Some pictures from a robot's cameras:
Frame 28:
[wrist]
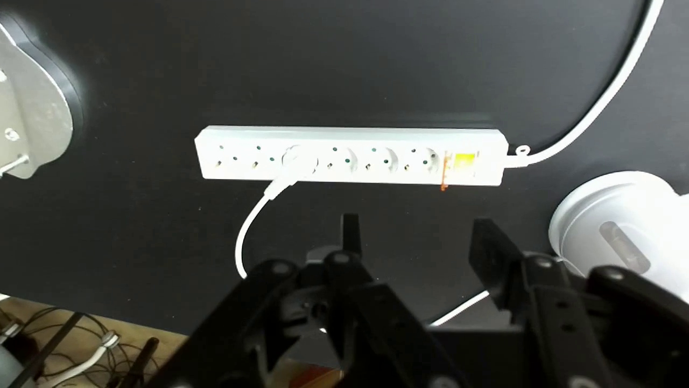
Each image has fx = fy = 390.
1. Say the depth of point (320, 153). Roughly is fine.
Roughly 414mm from the viewpoint.
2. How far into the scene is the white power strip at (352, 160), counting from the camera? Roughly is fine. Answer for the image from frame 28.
The depth is 421mm.
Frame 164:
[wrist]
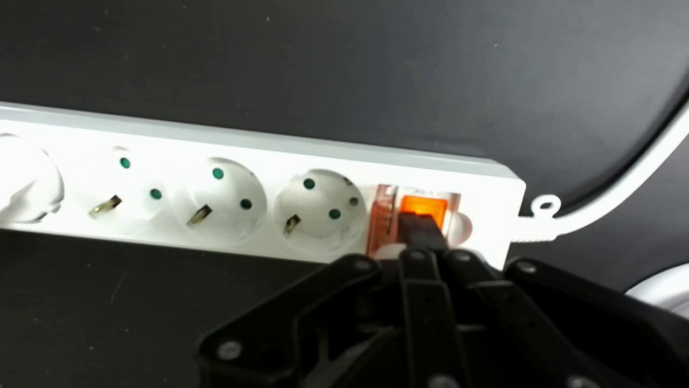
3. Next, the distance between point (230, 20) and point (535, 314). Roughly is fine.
170mm
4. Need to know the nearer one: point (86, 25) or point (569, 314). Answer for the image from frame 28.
Point (569, 314) is nearer.
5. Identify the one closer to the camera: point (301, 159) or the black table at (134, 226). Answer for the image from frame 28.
Point (301, 159), I think.
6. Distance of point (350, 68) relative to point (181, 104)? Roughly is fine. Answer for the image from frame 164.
About 84mm.
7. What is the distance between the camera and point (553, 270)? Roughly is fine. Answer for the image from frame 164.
Looks like 120mm.
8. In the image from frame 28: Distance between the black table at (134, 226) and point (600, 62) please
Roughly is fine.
About 575mm, straight-line.
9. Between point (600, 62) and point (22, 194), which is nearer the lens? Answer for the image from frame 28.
Point (600, 62) is in front.
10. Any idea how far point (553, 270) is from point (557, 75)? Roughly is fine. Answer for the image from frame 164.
It comes to 111mm.
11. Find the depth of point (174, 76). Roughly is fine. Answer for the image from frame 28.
Its depth is about 422mm.
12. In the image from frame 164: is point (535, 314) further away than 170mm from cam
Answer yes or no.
no
